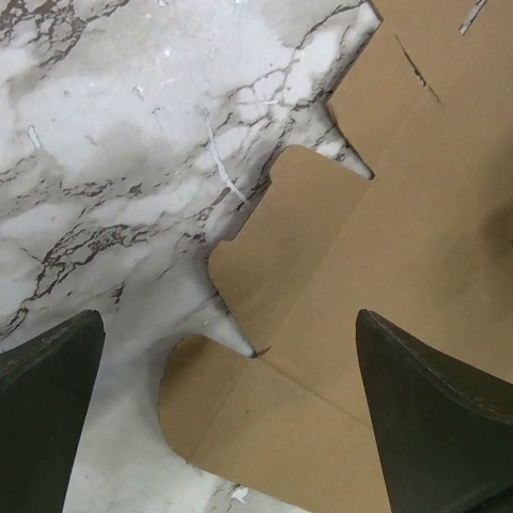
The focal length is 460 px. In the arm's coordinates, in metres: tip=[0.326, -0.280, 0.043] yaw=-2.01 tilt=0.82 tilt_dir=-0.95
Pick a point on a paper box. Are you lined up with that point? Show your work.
Paper box: pixel (455, 214)
Going straight down, the gripper lands at: (194, 300)
Offset right in the picture ≈ 0.138 m
Offset up in the picture ≈ 0.027 m
Picture right, in the arm's axes = (cos(yaw), sin(yaw)) = (cos(-2.01), sin(-2.01)) = (-0.425, -0.905)
Picture up, in the arm's axes = (-sin(yaw), cos(yaw)) = (0.905, -0.425)
Move = offset right × picture right + offset up × picture up = 0.138 × (-0.425, -0.905) + 0.027 × (0.905, -0.425) = (-0.034, -0.136) m
Target = tip + move = (0.326, -0.280) + (-0.034, -0.136) = (0.292, -0.416) m
Distance to move = √((-0.034)² + (-0.136)²) = 0.140 m
Lined up (within 0.02 m)? 0.140 ≥ 0.02, so no
